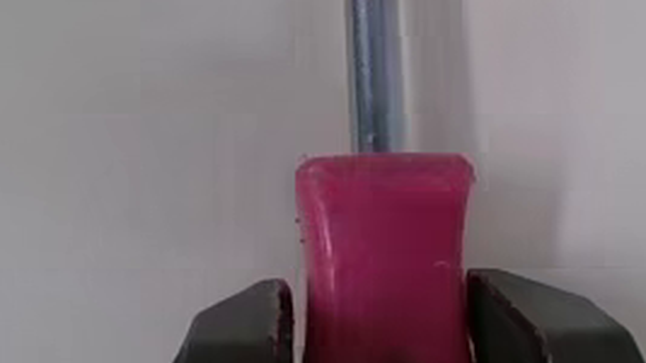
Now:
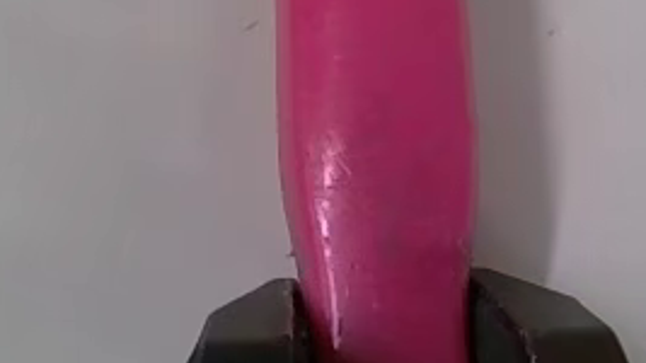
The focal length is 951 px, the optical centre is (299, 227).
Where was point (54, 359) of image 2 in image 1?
out of view
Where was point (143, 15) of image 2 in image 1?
out of view
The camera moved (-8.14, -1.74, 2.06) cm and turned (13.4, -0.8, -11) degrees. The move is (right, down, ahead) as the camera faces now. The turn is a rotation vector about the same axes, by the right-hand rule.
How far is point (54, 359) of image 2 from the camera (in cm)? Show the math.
Same point in image 1: out of view, so can't triangulate
Depth ~ 9.9 cm
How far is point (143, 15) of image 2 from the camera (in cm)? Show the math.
Same point in image 1: out of view, so can't triangulate
Depth ~ 11.3 cm
